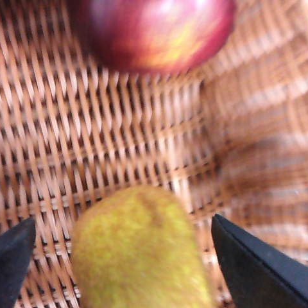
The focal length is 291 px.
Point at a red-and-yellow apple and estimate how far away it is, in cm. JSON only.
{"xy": [152, 29], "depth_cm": 10.2}
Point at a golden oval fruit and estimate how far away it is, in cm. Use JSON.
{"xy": [139, 250], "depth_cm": 9.9}
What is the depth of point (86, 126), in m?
0.147
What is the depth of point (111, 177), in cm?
14.7
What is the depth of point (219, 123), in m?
0.146
